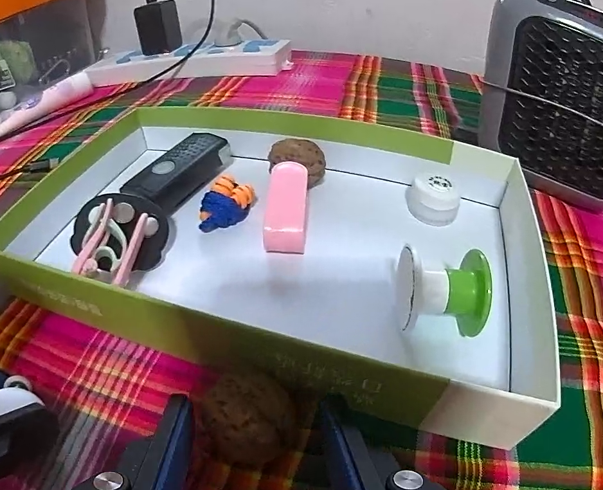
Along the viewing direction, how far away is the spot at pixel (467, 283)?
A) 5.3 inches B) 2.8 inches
A
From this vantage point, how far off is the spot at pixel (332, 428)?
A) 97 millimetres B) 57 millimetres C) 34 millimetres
A
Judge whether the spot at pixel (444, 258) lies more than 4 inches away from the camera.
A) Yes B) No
A
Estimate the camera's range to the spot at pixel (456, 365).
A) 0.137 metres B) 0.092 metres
A
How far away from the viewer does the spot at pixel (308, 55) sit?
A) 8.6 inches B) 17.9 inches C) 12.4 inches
B
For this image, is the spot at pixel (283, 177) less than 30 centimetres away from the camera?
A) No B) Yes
B
